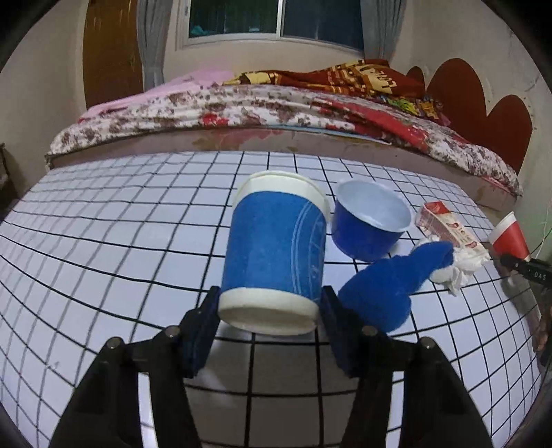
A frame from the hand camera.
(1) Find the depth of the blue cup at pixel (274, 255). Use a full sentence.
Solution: The distance from the camera to the blue cup at pixel (274, 255) is 3.7 inches.
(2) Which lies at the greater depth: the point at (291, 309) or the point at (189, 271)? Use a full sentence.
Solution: Of the point at (291, 309) and the point at (189, 271), the camera is farther from the point at (189, 271).
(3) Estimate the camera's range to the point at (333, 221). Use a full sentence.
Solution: Seen from the camera, the point at (333, 221) lies at a depth of 7.9 inches.
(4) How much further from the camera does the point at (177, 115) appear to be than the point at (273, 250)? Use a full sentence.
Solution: In this image, the point at (177, 115) is behind the point at (273, 250) by roughly 10.7 inches.
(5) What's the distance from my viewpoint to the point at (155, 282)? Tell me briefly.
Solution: The point at (155, 282) sits 6.3 inches from the camera.
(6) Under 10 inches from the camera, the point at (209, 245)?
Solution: yep
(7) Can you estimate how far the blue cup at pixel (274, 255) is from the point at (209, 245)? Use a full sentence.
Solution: The 3D distance between the point at (209, 245) and the blue cup at pixel (274, 255) comes to 4.6 inches.
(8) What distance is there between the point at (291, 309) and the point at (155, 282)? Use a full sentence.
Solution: The vector from the point at (291, 309) to the point at (155, 282) has a length of 5.1 inches.
